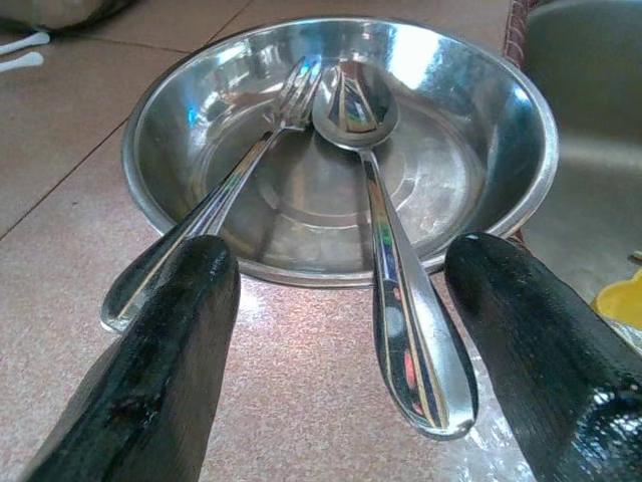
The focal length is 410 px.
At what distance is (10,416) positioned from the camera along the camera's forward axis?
0.13 meters

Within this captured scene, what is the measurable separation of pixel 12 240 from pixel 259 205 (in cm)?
10.5

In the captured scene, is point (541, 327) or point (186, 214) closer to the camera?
point (541, 327)

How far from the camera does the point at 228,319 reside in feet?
0.30

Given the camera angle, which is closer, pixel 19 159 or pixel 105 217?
pixel 105 217

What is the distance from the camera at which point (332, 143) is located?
18.7cm

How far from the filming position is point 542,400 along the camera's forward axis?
0.213 ft

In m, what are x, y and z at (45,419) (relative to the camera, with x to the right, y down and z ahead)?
(-0.087, 0.056, 0.125)

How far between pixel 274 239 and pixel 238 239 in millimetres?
15

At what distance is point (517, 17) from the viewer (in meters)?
0.27

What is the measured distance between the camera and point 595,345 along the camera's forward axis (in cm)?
6.0

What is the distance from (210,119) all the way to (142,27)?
5.60 inches

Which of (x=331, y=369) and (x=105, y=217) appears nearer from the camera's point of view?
(x=331, y=369)

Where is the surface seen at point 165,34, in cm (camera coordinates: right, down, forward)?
(-10.7, -13.7, 26.9)

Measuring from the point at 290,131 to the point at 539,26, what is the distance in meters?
0.24

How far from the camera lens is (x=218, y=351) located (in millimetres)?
82

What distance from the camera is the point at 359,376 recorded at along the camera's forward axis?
128 millimetres

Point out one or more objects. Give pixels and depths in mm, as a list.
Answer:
- spoon [386, 241]: 118 mm
